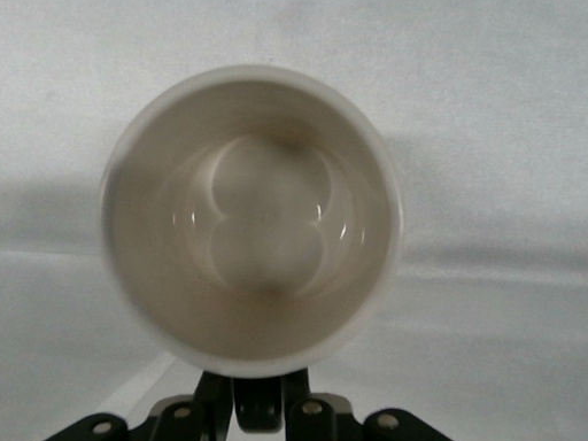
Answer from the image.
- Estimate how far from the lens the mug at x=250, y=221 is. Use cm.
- That's 19.8 cm.
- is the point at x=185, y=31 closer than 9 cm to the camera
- no
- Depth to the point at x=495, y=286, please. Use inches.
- Close to 8.9 in.
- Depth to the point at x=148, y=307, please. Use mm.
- Depth: 145 mm.
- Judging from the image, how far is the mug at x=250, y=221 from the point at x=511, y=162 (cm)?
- That's roughly 13.1 cm.
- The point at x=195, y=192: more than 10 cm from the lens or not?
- yes
